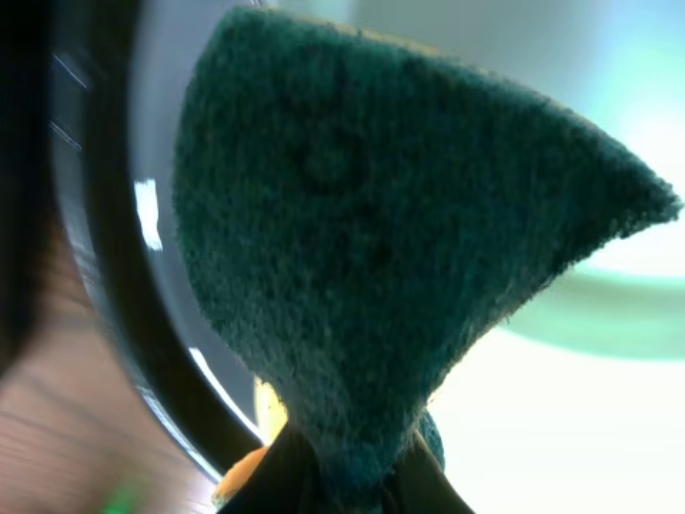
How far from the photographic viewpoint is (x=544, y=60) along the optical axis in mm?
134

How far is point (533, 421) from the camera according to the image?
0.634 feet

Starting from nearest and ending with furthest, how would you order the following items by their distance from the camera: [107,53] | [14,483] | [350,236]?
[350,236], [107,53], [14,483]

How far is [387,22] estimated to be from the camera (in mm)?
133

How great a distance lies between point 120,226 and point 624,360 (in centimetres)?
19.2

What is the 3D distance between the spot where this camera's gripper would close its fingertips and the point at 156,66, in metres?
0.115

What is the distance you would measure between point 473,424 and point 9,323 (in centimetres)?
19.4

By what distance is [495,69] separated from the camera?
13.6 cm

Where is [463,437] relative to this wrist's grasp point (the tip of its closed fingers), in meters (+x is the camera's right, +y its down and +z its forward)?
(0.052, 0.045, 0.105)

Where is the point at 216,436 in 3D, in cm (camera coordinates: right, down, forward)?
(-5.3, 7.5, 19.5)

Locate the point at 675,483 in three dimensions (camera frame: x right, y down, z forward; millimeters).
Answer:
(149, 101, 202)

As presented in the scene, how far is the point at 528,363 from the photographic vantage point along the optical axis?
0.181 m

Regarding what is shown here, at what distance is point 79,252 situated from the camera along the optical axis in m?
0.156

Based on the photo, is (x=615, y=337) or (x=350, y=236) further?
(x=615, y=337)

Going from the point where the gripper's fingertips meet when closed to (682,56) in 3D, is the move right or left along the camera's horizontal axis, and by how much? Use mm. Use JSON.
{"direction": "right", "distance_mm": 97}

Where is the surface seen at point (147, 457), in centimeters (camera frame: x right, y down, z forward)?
(-9.4, 9.7, 22.4)

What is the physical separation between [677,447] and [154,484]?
0.243m

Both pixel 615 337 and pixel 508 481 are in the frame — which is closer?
pixel 615 337

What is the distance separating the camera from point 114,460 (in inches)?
8.92

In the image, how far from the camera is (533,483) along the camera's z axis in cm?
20.9

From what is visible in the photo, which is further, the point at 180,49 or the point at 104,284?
the point at 104,284

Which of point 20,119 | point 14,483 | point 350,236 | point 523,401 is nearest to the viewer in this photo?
point 350,236

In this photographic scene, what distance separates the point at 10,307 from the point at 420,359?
0.605ft

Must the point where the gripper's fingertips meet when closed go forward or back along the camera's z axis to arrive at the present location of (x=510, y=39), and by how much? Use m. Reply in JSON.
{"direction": "forward", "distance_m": 0.037}

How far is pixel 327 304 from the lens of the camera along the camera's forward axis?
0.061m

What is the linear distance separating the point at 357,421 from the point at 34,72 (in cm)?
15.3

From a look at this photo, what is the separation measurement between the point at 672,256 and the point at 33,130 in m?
0.220
